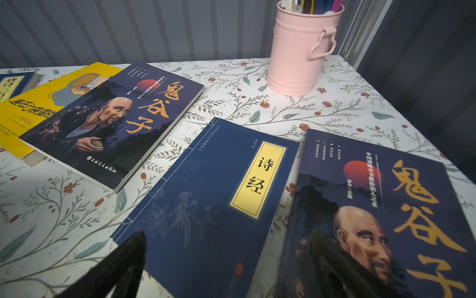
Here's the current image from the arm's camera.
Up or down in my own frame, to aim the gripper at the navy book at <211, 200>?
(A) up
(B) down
B
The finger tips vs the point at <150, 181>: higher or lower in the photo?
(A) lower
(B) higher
A
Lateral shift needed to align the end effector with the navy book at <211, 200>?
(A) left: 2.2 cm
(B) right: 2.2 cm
A
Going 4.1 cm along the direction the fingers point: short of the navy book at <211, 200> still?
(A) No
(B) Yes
B
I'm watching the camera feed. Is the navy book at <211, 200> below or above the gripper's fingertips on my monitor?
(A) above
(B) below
A
